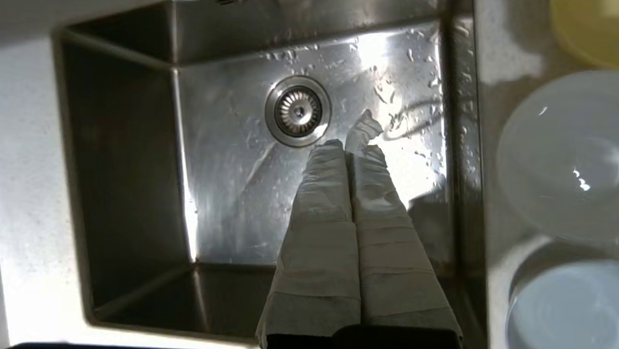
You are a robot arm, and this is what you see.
The sink seen at (230, 157) is how far from the camera?
Answer: 65.5 cm
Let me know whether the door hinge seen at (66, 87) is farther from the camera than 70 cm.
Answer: I can't spot any door hinge.
Of point (286, 95) and point (548, 117), which sits deeper in the scene?
Answer: point (286, 95)
Give the pixel coordinates of the counter.
Answer: (15, 168)
